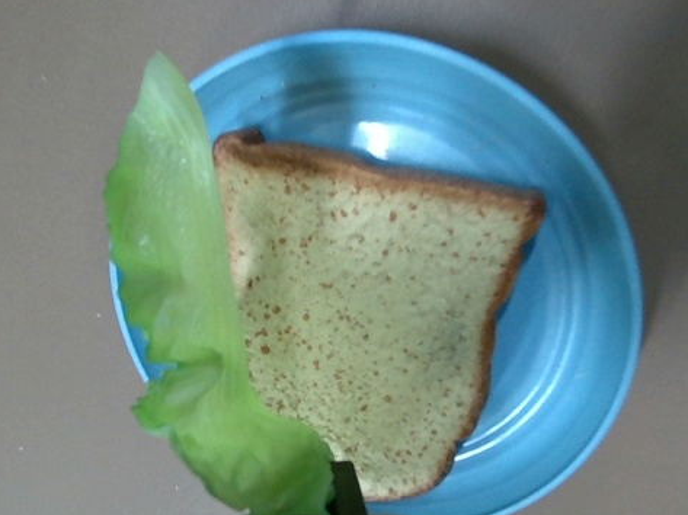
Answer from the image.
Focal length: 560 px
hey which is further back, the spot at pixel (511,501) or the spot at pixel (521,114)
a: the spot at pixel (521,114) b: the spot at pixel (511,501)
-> b
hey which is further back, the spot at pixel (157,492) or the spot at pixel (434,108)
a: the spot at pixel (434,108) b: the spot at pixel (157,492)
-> b
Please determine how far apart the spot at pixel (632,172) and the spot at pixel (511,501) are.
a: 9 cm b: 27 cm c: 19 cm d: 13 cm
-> d
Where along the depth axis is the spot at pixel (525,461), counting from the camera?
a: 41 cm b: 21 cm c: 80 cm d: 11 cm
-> b
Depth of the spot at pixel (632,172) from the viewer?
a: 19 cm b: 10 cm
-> a
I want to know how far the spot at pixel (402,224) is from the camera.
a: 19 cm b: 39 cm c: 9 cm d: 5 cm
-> a
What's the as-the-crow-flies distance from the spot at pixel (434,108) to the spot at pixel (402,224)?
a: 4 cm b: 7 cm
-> a
